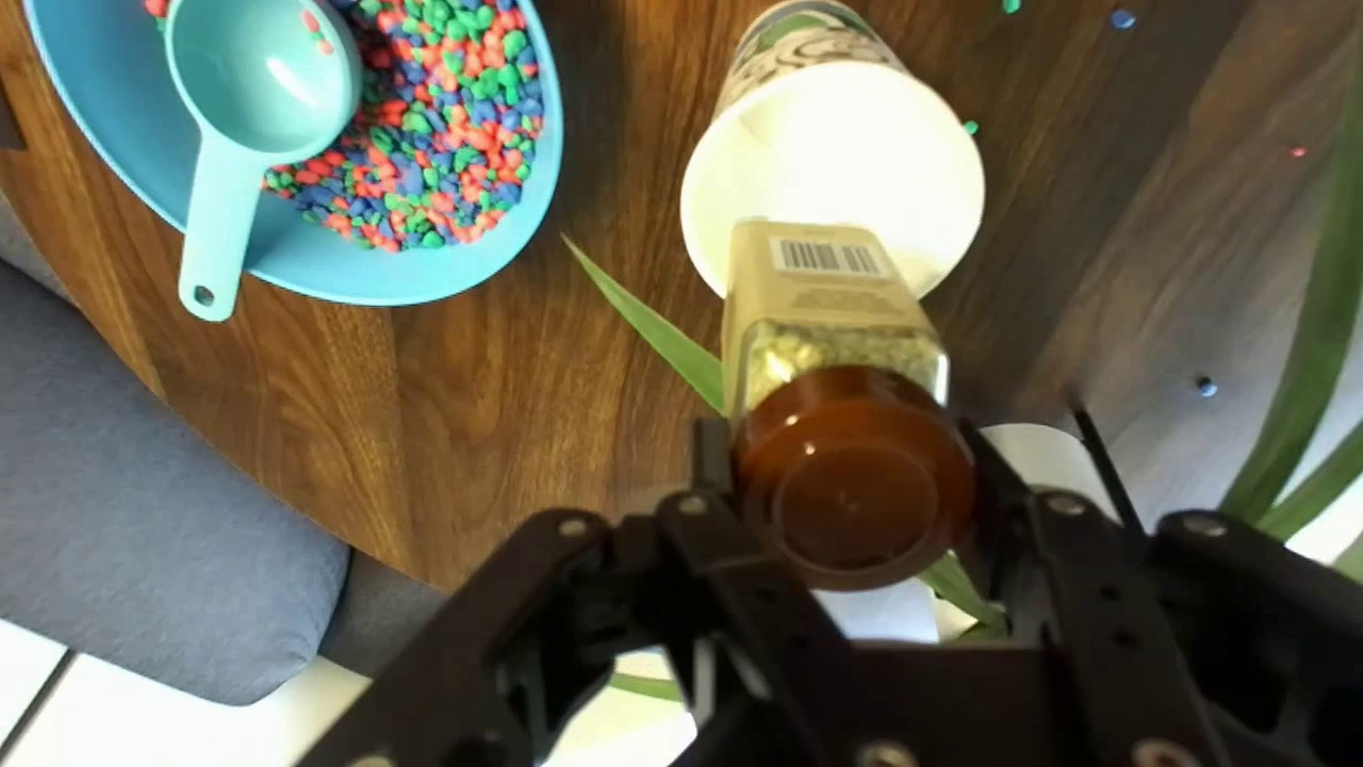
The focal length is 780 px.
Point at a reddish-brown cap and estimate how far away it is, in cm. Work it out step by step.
Position in the image: (854, 464)
Opposite edges: (778, 388), (928, 564)
Apparent span = sqrt((928 - 778)**2 + (564 - 388)**2) = 231 px
True span ~ 4.3 cm
Depth = focal length * true span / apparent span = 780 * 4.3 / 231 = 14.5 cm
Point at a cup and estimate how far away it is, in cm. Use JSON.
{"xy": [835, 145], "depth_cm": 21.2}
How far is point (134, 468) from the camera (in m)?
1.25
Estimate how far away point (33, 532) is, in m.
1.16
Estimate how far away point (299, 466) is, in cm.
50.1
